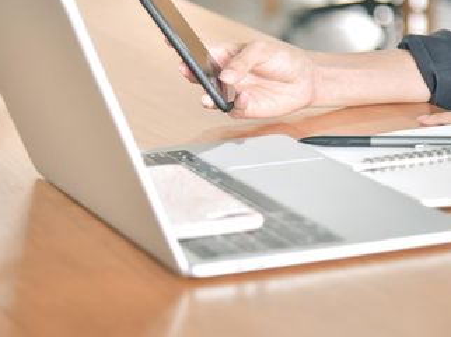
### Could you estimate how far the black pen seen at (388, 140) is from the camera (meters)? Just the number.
1.62

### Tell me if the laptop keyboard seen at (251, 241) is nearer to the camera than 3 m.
Yes.

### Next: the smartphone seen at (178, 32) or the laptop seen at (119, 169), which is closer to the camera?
laptop

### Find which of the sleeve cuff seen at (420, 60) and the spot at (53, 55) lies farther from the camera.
sleeve cuff seen at (420, 60)

